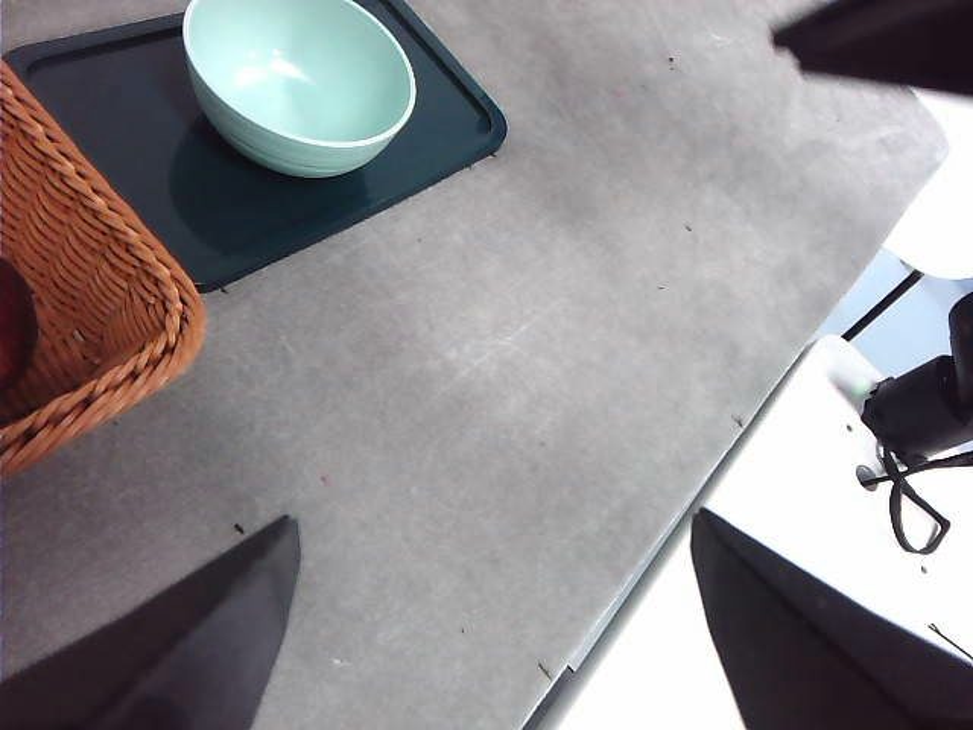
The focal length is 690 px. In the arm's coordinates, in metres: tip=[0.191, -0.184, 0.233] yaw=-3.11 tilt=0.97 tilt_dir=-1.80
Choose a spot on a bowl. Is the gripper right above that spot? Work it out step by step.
Bowl: pixel (301, 82)
Going straight down, the gripper lands at: (319, 693)
Gap right in the picture ≈ -0.062 m
Gap up in the picture ≈ 0.340 m
Picture right, in the arm's axes = (cos(yaw), sin(yaw)) = (cos(-3.11), sin(-3.11)) = (-1.000, -0.032)
Picture up, in the arm's axes = (-sin(yaw), cos(yaw)) = (0.032, -1.000)
Move = gap right * picture right + gap up * picture up = -0.062 * (-1.000, -0.032) + 0.340 * (0.032, -1.000) = (0.073, -0.338) m
Target = tip + move = (0.191, -0.184) + (0.073, -0.338) = (0.264, -0.522) m
Length of the move = sqrt(0.073^2 + (-0.338)^2) = 0.346 m
Lined up (within 0.02 m)? 0.346 >= 0.02, so no
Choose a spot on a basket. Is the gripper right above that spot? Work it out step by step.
Basket: pixel (119, 311)
Going straight down, the gripper lands at: (319, 693)
Gap right in the picture ≈ -0.109 m
Gap up in the picture ≈ 0.135 m
Picture right, in the arm's axes = (cos(yaw), sin(yaw)) = (cos(-3.11), sin(-3.11)) = (-1.000, -0.032)
Picture up, in the arm's axes = (-sin(yaw), cos(yaw)) = (0.032, -1.000)
Move = gap right * picture right + gap up * picture up = -0.109 * (-1.000, -0.032) + 0.135 * (0.032, -1.000) = (0.113, -0.132) m
Target = tip + move = (0.191, -0.184) + (0.113, -0.132) = (0.304, -0.316) m
Length of the move = sqrt(0.113^2 + (-0.132)^2) = 0.174 m
Lined up (within 0.02 m)? 0.174 >= 0.02, so no
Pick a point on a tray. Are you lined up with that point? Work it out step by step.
Tray: pixel (228, 216)
Going straight down, the gripper lands at: (319, 693)
Gap right in the picture ≈ -0.082 m
Gap up in the picture ≈ 0.227 m
Picture right, in the arm's axes = (cos(yaw), sin(yaw)) = (cos(-3.11), sin(-3.11)) = (-1.000, -0.032)
Picture up, in the arm's axes = (-sin(yaw), cos(yaw)) = (0.032, -1.000)
Move = gap right * picture right + gap up * picture up = -0.082 * (-1.000, -0.032) + 0.227 * (0.032, -1.000) = (0.089, -0.224) m
Target = tip + move = (0.191, -0.184) + (0.089, -0.224) = (0.280, -0.408) m
Length of the move = sqrt(0.089^2 + (-0.224)^2) = 0.241 m
Lined up (within 0.02 m)? 0.241 >= 0.02, so no
